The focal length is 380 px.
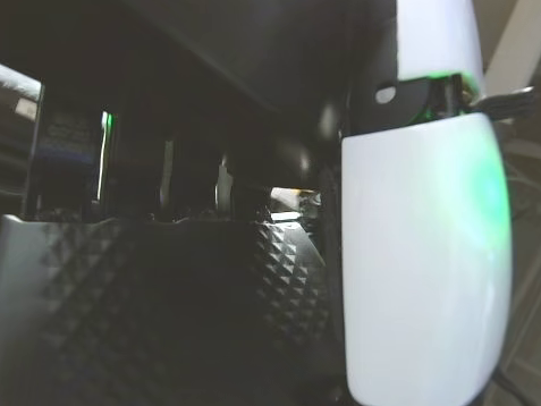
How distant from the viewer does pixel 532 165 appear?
1740 mm

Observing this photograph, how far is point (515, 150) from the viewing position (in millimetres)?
1734

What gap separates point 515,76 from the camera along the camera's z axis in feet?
5.179

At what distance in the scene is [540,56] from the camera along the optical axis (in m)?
1.544

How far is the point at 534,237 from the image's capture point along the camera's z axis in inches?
73.40

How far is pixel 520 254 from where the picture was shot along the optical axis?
190.2 centimetres

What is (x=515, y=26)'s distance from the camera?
1599 mm

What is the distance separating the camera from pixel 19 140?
669 millimetres
